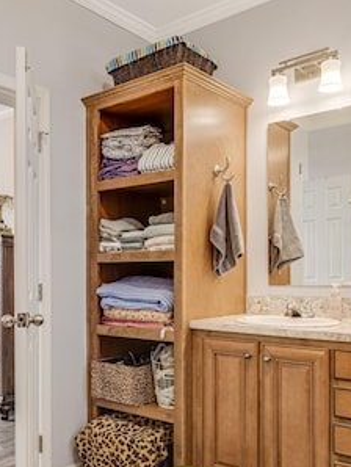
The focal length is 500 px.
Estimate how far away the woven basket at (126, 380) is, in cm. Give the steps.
Opposite edges: (90, 383), (154, 383)
Actual size ≈ 35.6 cm
Size in the image = 154 − 90 = 64 px
Depth = focal length × actual size ÷ size in the image = 500 × 35.6 ÷ 64 = 278.1 cm
